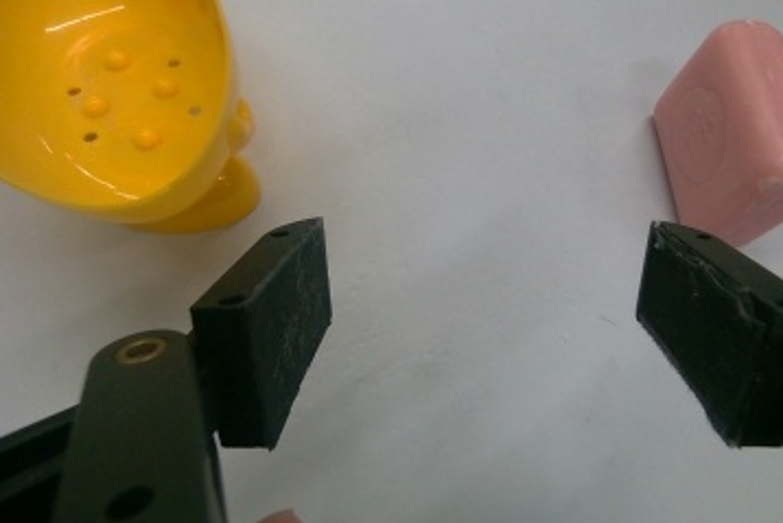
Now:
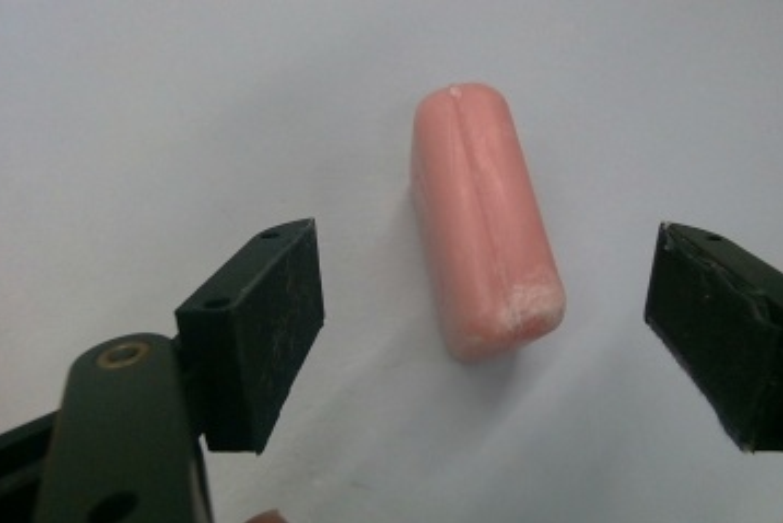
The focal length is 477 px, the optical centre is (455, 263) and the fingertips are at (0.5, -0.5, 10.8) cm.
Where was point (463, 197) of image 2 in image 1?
[759, 86]
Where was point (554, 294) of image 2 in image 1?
out of view
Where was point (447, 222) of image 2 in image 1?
[743, 102]
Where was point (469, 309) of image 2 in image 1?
[768, 155]
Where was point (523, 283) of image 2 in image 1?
out of view
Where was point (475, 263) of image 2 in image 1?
[773, 126]
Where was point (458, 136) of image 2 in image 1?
[751, 50]
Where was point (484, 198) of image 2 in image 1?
[777, 89]
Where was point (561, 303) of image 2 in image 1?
out of view
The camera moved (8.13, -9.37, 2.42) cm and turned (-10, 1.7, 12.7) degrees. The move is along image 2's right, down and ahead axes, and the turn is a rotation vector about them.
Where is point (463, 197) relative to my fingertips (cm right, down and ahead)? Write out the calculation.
Same point in image 1: (759, 86)
Lens distortion: small
With the camera's turn undone = (759, 86) rotated by (10, -1.7, -12.7) degrees = (709, -80)
Parallax in y = -80 - 197 = -277 px
Pixels from centre = -80 - 263 = -343 px
Depth = (focal length · move down - pixels from centre · move ahead) / parallax = (477 · (-9.37) - (-343) · 2.42) / (-277) = (-4469.49 - (-830.06)) / (-277) = -3639.43 / (-277) = 13.1 cm
Right of the camera = (x - centre x) · depth / focal length = (463 - 455) · 13.1 / 477 = 0.2 cm
Down from the camera = (y - centre y) · depth / focal length = (197 - 263) · 13.1 / 477 = -1.8 cm
Offset = (right, down, depth) - fingertips = (0.2, -1.8, 13.1) - (0.5, -0.5, 10.8) = (-0.3, -1.3, 2.3) cm
Would closing now pinch that exact spot? no
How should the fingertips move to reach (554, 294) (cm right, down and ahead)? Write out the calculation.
Same point in image 1: out of view, so can't triangulate
Depth ≈ 12.2 cm
Right of the camera = (x - centre x) · depth / focal length = (554 - 455) · 12.2 / 477 = 2.5 cm
Down from the camera = (y - centre y) · depth / focal length = (294 - 263) · 12.2 / 477 = 0.8 cm
Offset = (right, down, depth) - fingertips = (2.5, 0.8, 12.2) - (0.5, -0.5, 10.8) = (2.0, 1.3, 1.4) cm
Would closing now pinch that exact spot? maybe
